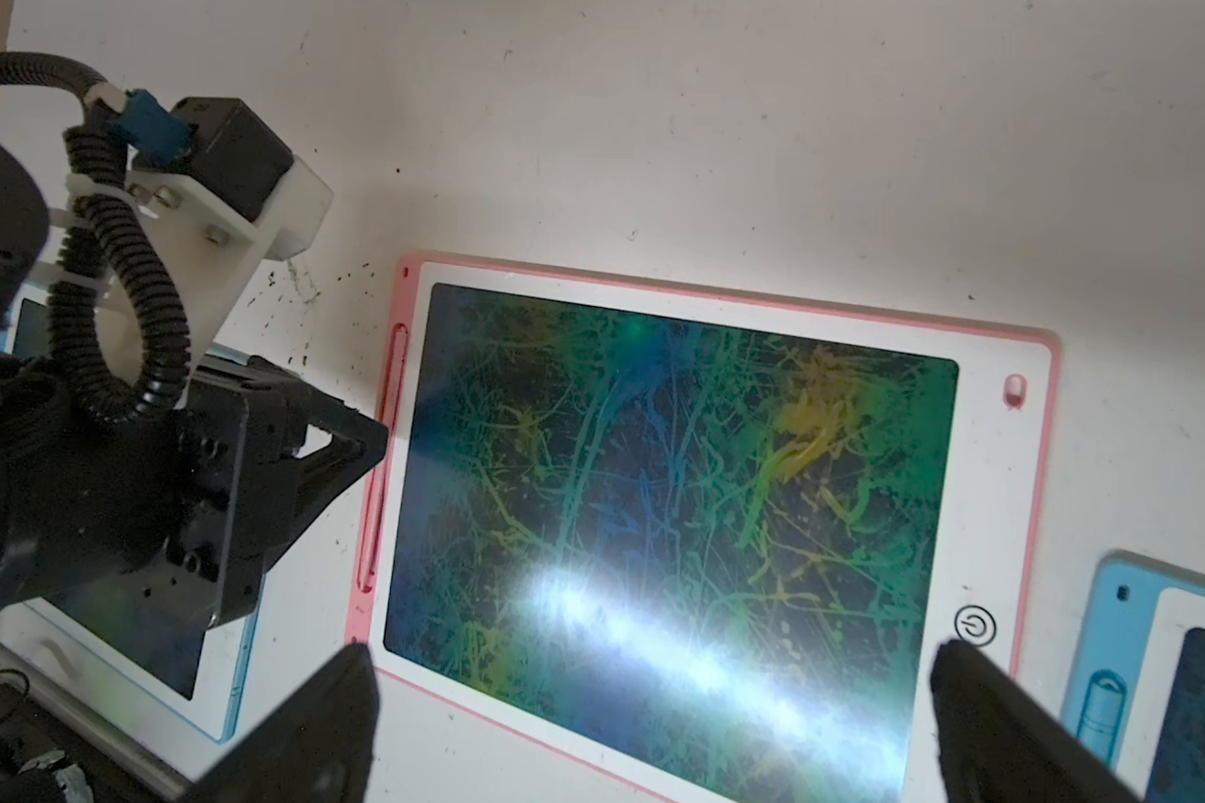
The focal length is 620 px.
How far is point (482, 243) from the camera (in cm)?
29.0
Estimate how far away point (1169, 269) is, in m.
0.199
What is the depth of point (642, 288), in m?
0.261
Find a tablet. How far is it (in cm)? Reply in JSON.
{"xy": [697, 501], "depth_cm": 24.6}
